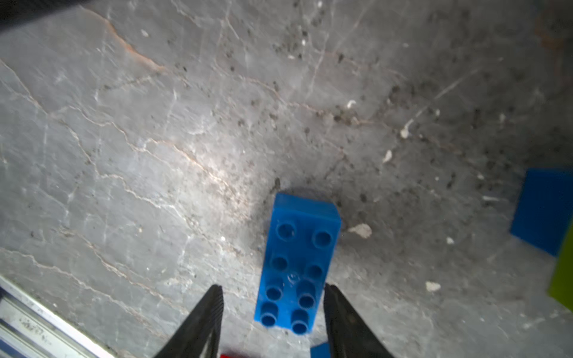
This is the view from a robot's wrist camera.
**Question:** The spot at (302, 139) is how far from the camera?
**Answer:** Approximately 3.9 inches

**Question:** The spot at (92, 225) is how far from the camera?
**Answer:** Approximately 4.9 inches

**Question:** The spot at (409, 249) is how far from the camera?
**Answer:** Approximately 4.3 inches

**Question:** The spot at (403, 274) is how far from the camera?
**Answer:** Approximately 4.4 inches

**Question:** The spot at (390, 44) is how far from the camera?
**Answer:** Approximately 3.4 inches

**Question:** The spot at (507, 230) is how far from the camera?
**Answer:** Approximately 4.0 inches

